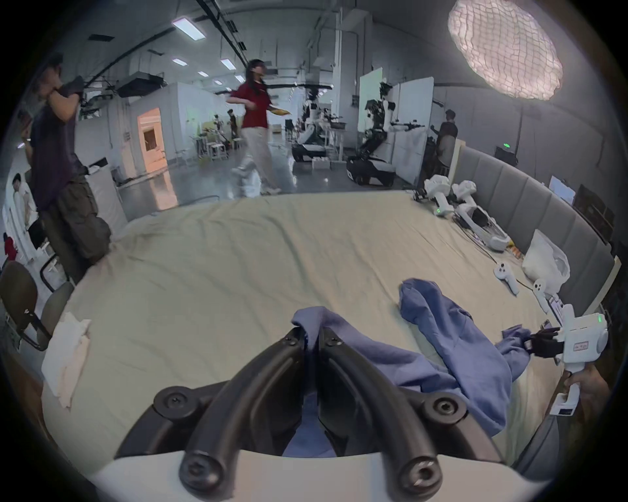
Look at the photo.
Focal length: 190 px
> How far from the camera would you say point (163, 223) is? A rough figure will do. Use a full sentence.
Point (163, 223) is at a depth of 0.6 m.
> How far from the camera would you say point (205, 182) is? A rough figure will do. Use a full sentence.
Point (205, 182) is at a depth of 2.7 m.
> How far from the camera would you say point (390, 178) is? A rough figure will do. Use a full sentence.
Point (390, 178) is at a depth of 2.4 m.
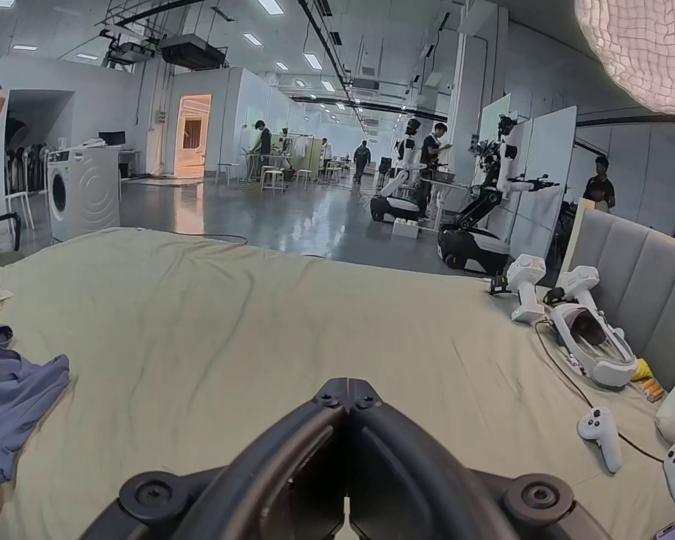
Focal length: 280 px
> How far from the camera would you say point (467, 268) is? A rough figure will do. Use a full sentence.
Point (467, 268) is at a depth of 2.4 m.
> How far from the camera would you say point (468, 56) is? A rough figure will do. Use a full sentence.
Point (468, 56) is at a depth of 4.2 m.
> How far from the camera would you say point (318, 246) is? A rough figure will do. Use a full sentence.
Point (318, 246) is at a depth of 2.7 m.
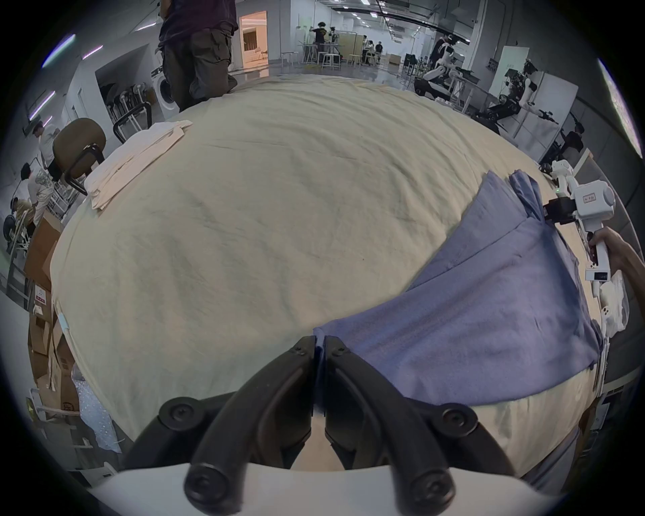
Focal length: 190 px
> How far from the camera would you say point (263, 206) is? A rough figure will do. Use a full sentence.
Point (263, 206) is at a depth of 0.2 m.
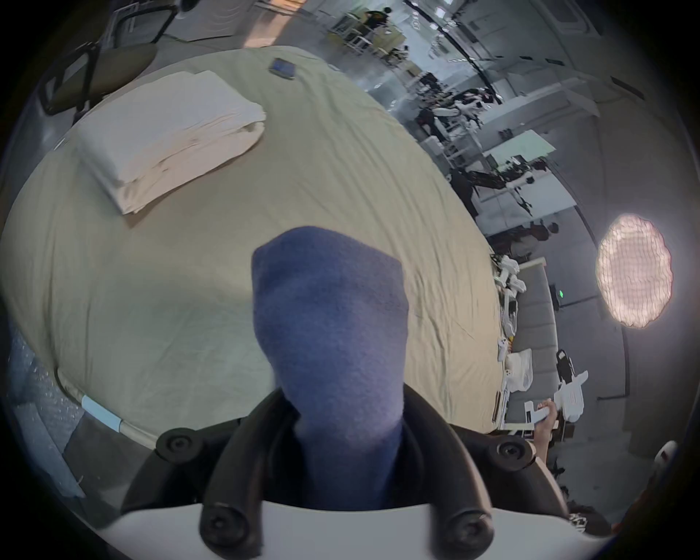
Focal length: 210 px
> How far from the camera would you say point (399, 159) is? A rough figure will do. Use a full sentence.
Point (399, 159) is at a depth of 0.6 m.
